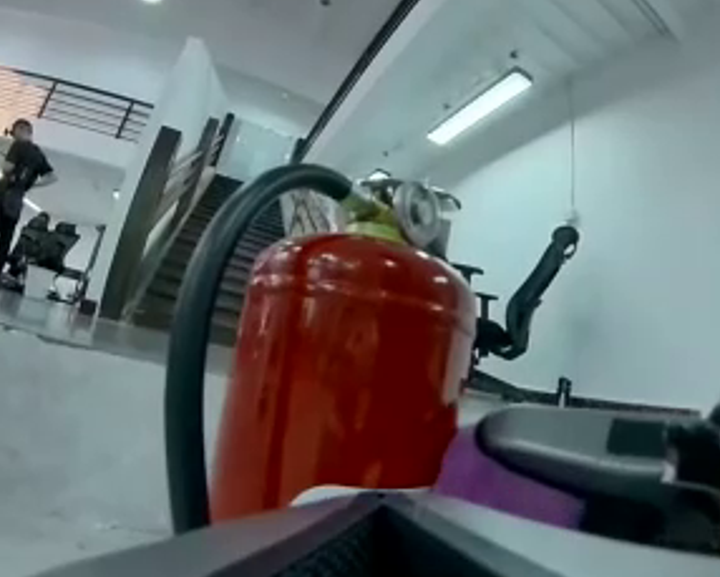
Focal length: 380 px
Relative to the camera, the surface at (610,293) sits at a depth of 193.6 centimeters.
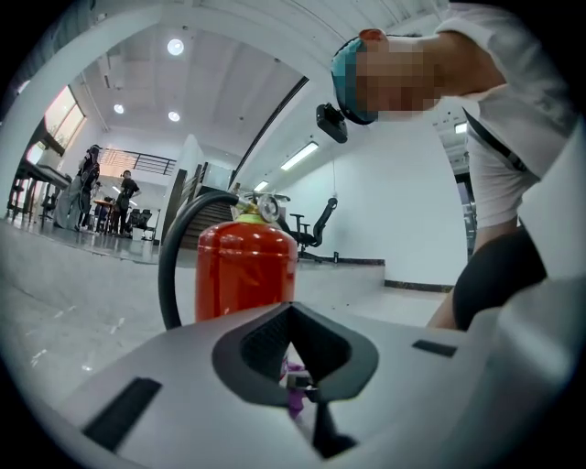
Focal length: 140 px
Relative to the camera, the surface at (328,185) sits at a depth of 265.7 centimeters.
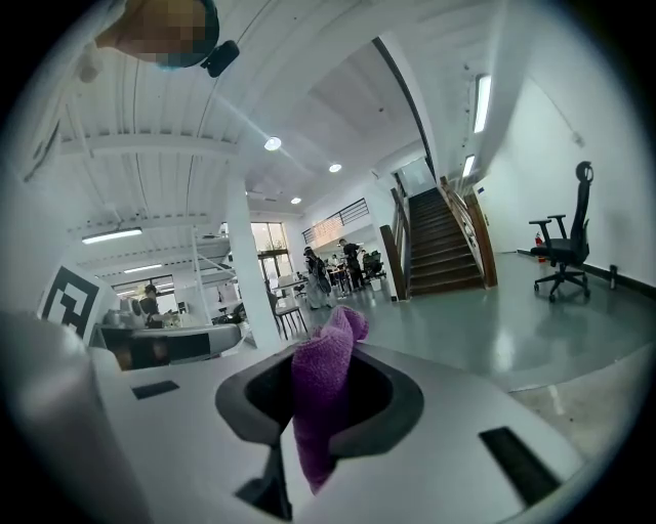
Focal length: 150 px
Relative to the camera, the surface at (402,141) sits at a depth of 491.4 centimeters.
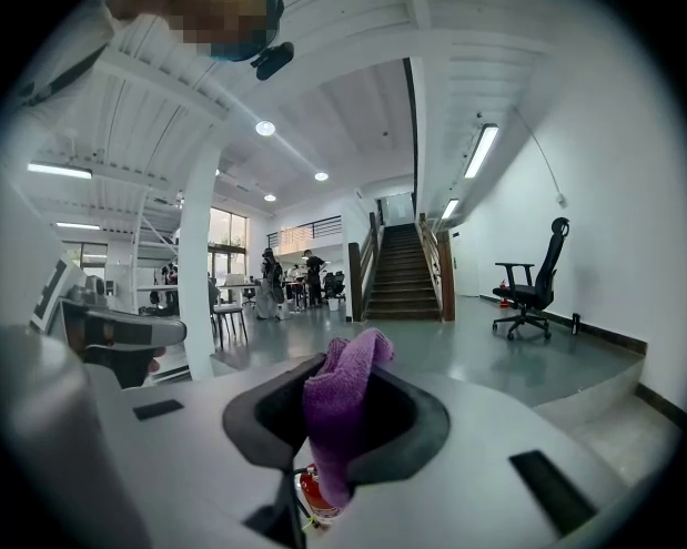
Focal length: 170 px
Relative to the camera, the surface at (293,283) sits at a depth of 441.8 centimeters.
